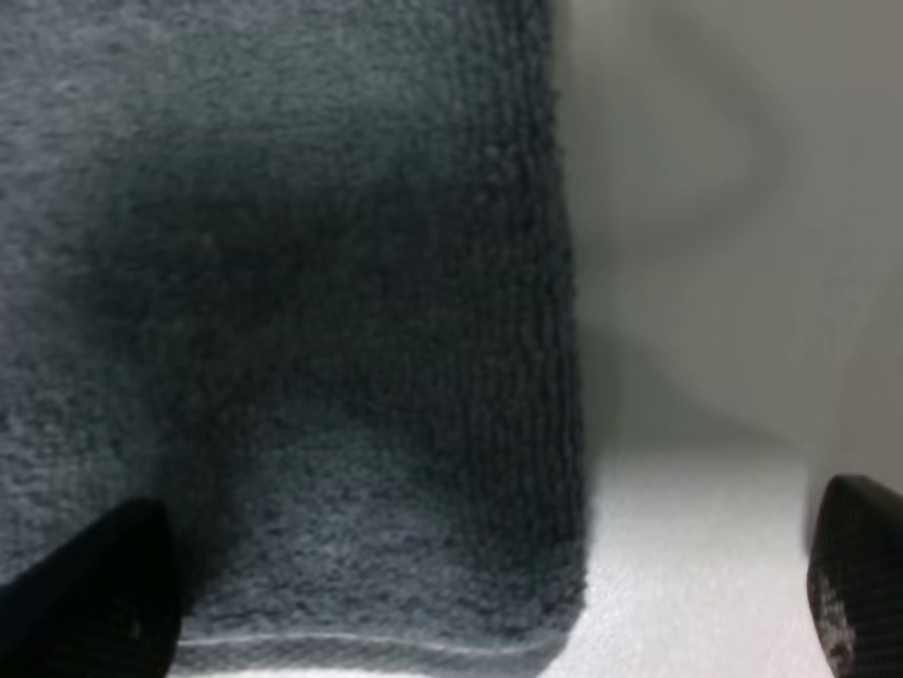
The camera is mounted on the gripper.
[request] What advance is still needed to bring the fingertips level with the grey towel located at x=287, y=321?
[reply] 0.005 m
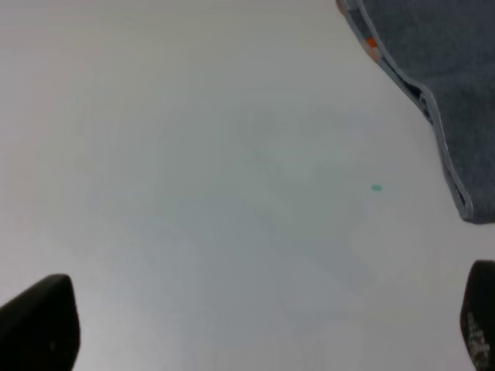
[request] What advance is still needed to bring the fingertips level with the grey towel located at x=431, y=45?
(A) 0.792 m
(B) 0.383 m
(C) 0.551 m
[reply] B
